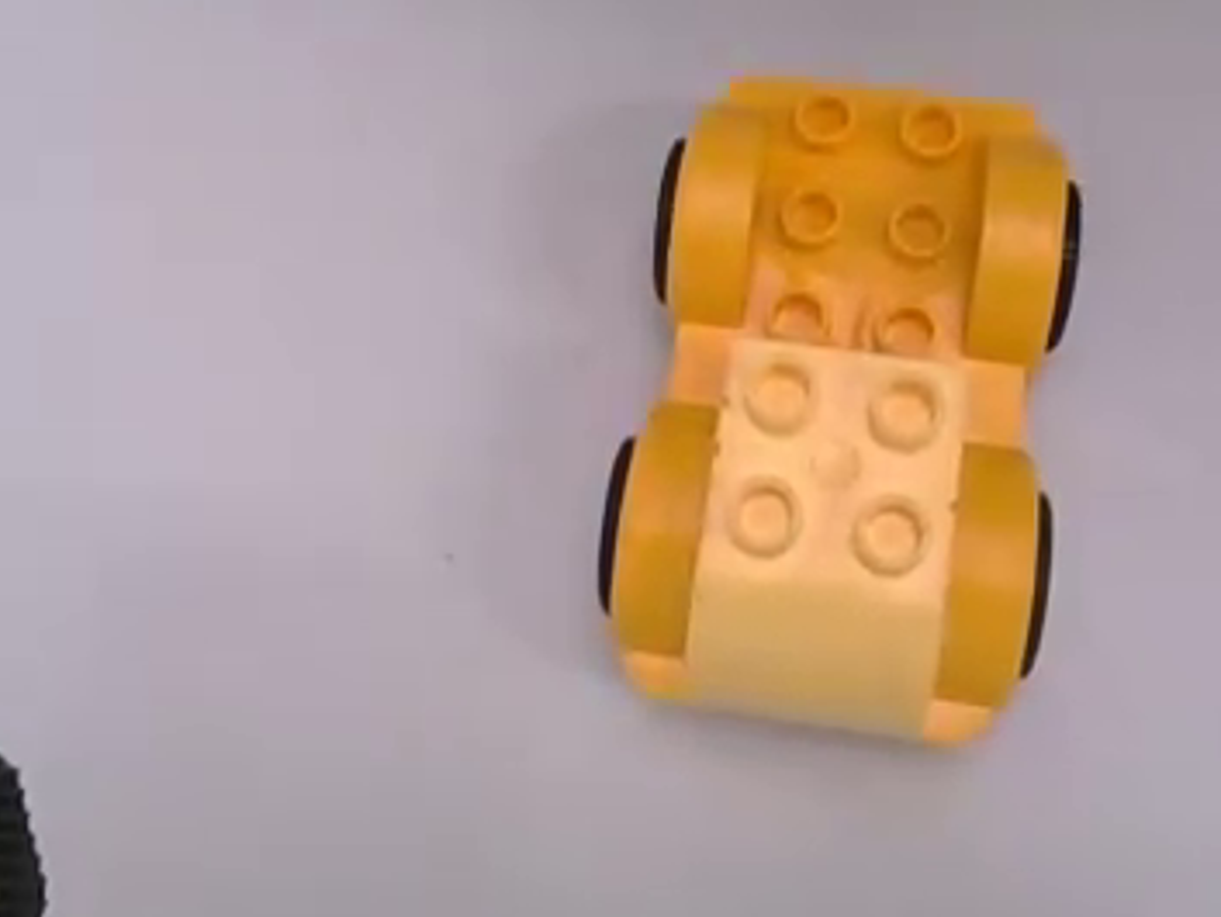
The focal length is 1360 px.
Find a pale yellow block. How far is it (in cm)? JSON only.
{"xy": [828, 534], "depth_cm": 17.0}
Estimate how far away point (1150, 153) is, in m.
0.223
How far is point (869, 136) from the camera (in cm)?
20.5
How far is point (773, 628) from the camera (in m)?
0.169
